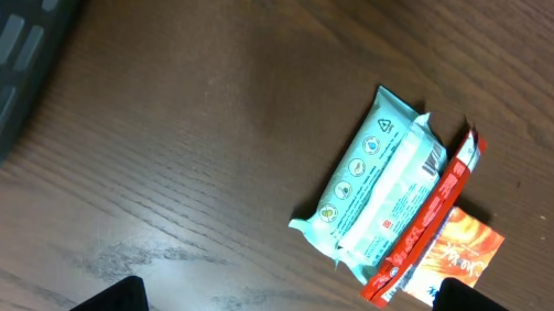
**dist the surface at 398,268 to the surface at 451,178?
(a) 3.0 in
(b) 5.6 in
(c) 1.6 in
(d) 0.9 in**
a

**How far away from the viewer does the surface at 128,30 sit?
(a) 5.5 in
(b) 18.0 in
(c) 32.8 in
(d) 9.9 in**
d

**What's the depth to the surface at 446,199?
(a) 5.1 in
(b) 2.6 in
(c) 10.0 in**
c

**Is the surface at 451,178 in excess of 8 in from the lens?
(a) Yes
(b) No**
a

